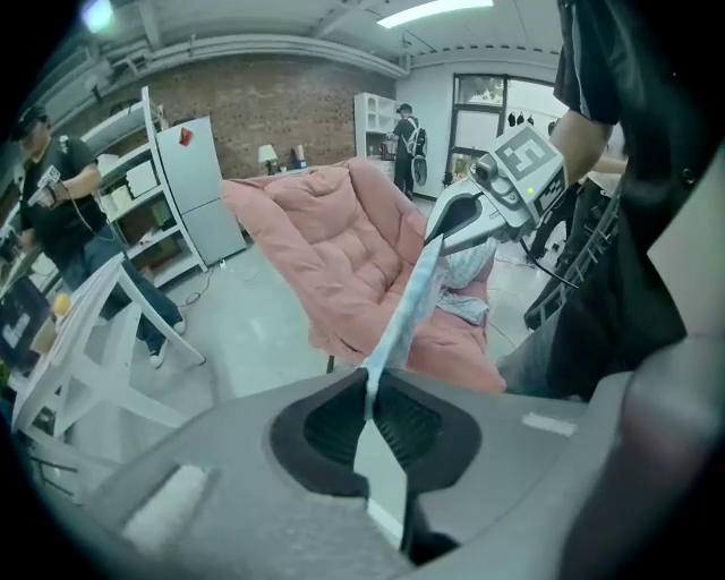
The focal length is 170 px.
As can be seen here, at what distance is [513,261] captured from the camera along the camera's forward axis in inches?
62.36

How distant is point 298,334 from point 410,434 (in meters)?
1.035

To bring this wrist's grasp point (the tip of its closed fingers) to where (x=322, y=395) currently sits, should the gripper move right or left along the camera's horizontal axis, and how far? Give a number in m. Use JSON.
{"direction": "left", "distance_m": 0.028}

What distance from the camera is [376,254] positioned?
0.683m

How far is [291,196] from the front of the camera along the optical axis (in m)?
0.409

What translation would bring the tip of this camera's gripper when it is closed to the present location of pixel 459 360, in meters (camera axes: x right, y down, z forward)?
(0.157, 0.082, 0.156)

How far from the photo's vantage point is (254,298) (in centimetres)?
120.6

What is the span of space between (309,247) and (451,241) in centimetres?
28.5

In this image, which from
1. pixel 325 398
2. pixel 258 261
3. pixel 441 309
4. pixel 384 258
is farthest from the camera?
pixel 258 261

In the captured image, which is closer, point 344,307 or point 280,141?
point 344,307

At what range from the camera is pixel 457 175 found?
2.786 metres

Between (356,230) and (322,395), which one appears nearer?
(322,395)

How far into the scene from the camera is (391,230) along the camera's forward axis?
702 millimetres

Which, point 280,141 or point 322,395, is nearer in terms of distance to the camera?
point 322,395

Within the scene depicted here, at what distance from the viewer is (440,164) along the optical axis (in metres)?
2.743

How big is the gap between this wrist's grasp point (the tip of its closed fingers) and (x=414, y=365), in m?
0.209

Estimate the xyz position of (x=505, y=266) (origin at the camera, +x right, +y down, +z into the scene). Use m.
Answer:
(1.471, -0.189, 1.503)

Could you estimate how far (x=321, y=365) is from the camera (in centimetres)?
84.5

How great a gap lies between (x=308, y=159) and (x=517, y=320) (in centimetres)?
318.3

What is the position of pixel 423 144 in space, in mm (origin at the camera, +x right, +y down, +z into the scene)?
(1059, -2604, 2558)

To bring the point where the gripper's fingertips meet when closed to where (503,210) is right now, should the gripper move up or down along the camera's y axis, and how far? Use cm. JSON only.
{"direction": "up", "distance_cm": 14.2}

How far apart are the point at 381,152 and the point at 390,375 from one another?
3.619 metres

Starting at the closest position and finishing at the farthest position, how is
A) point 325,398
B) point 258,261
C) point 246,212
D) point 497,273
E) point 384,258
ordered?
point 325,398 → point 246,212 → point 384,258 → point 497,273 → point 258,261

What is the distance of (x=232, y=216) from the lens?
1.506 metres

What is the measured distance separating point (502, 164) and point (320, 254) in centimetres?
46.0

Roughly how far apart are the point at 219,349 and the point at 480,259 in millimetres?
1497

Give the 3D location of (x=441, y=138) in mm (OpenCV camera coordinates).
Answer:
(1407, -2733, 2464)
